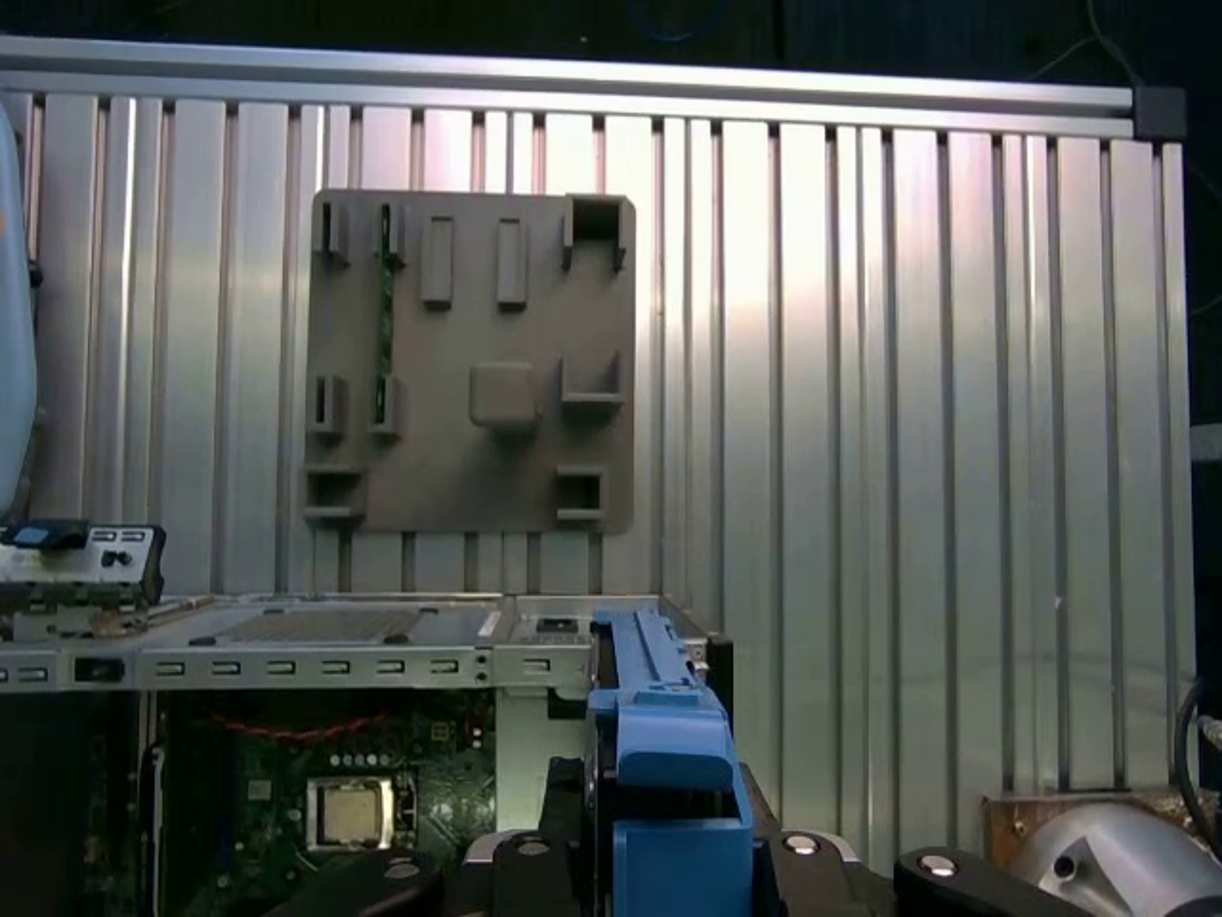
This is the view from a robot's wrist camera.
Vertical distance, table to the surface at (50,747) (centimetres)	4.6
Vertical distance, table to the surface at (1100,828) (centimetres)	3.6
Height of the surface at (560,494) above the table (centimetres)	1.9
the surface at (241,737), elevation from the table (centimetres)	1.8
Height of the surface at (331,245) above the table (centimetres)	2.5
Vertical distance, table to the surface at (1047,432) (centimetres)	0.0
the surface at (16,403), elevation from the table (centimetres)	4.2
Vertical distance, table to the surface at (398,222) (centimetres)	2.1
